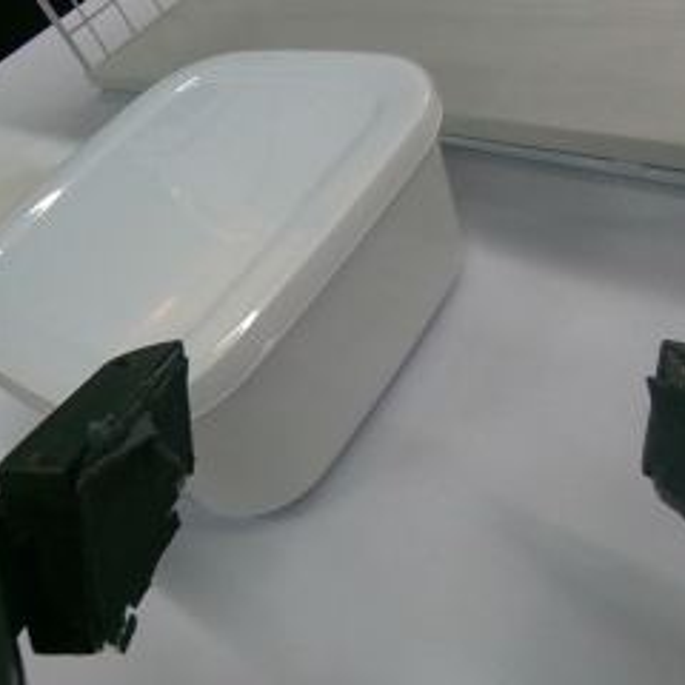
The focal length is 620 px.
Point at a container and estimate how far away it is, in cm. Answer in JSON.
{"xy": [241, 232], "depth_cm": 15.0}
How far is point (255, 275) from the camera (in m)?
0.132
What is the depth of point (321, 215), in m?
0.139
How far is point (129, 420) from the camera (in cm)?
7.5
